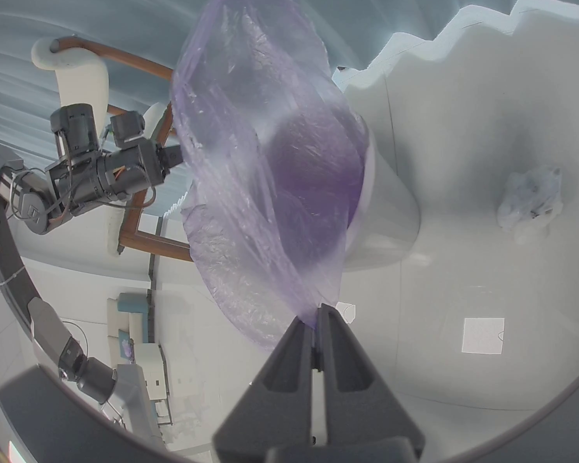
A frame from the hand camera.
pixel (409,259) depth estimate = 0.333 m
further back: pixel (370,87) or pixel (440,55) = pixel (370,87)
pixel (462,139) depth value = 0.265 m
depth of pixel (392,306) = 0.339 m
